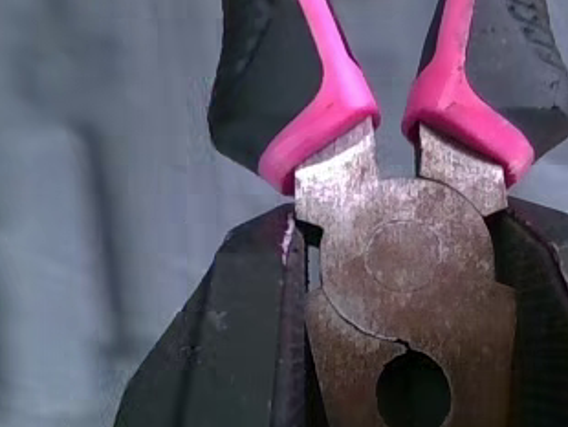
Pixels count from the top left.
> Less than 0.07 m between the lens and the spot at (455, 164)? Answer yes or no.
No.
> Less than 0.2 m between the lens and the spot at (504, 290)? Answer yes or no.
Yes.
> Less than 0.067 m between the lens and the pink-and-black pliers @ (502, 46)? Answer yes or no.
No.
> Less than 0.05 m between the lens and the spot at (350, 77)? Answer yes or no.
No.
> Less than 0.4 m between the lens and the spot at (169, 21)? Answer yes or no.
Yes.
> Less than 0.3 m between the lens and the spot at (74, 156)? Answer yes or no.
Yes.
